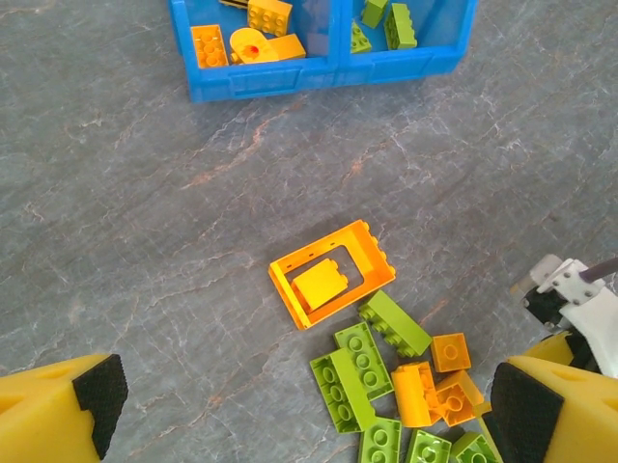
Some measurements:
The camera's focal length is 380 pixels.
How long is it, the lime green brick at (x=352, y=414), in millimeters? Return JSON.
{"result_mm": 63}
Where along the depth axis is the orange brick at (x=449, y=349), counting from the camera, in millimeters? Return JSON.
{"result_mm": 352}
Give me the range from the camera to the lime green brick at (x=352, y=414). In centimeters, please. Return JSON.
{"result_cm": 30.4}
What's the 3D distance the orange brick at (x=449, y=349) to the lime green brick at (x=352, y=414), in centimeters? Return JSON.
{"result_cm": 11.4}
